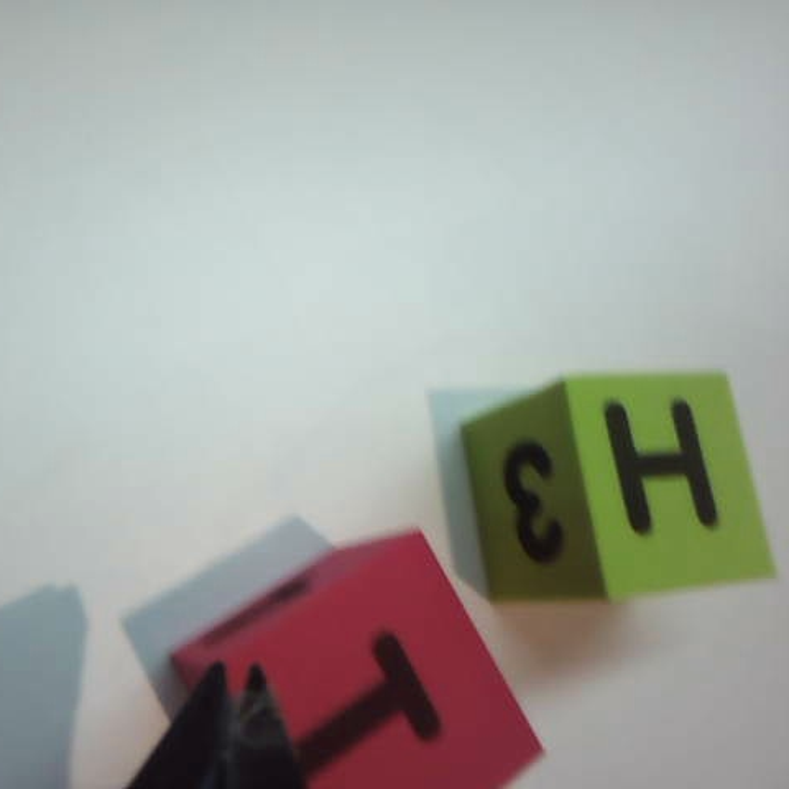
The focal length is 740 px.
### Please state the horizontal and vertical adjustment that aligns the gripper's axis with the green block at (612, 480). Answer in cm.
Shift 7.9 centimetres to the right and 2.2 centimetres down.

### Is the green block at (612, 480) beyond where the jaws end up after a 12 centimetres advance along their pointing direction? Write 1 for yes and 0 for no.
0

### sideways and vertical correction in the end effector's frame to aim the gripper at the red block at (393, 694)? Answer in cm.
The sideways and vertical offset from the gripper's axis to the red block at (393, 694) is 2.5 centimetres to the right and 3.7 centimetres down.

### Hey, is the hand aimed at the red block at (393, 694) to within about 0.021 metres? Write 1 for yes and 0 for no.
0

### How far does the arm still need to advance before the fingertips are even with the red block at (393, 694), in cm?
Something like 3.1 centimetres.

